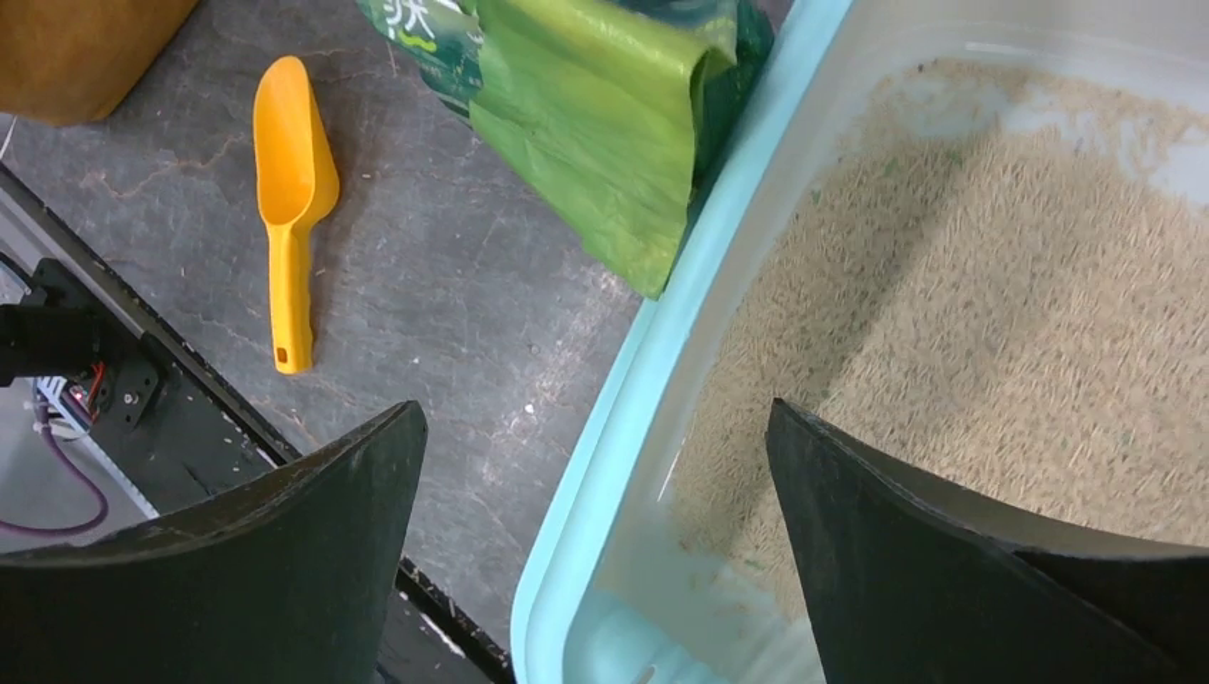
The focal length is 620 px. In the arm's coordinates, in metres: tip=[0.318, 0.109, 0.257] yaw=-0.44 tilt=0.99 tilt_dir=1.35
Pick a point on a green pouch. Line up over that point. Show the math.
Green pouch: pixel (598, 86)
Where the gripper would land: (719, 396)
Gap right in the image ≈ -0.021 m
Gap up in the image ≈ 0.118 m
Image right, in the arm's axes = (cos(yaw), sin(yaw)) = (cos(-0.44), sin(-0.44)) = (0.905, -0.426)
Image up, in the arm's axes = (-sin(yaw), cos(yaw)) = (0.426, 0.905)
Move = gap right × image right + gap up × image up = -0.021 × (0.905, -0.426) + 0.118 × (0.426, 0.905) = (0.031, 0.116) m
Target = tip + move = (0.318, 0.109) + (0.031, 0.116) = (0.349, 0.225) m
Length of the move = √(0.031² + 0.116²) = 0.120 m
Lined up before moving (within 0.02 m)? 0.120 ≥ 0.02, so no
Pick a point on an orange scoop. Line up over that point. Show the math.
Orange scoop: pixel (295, 167)
Where the gripper would land: (719, 396)
Gap right in the image ≈ -0.298 m
Gap up in the image ≈ 0.167 m
Image right, in the arm's axes = (cos(yaw), sin(yaw)) = (cos(-0.44), sin(-0.44)) = (0.905, -0.426)
Image up, in the arm's axes = (-sin(yaw), cos(yaw)) = (0.426, 0.905)
Move = gap right × image right + gap up × image up = -0.298 × (0.905, -0.426) + 0.167 × (0.426, 0.905) = (-0.199, 0.278) m
Target = tip + move = (0.318, 0.109) + (-0.199, 0.278) = (0.119, 0.387) m
Length of the move = √((-0.199)² + 0.278²) = 0.342 m
Lined up before moving (within 0.02 m)? 0.342 ≥ 0.02, so no
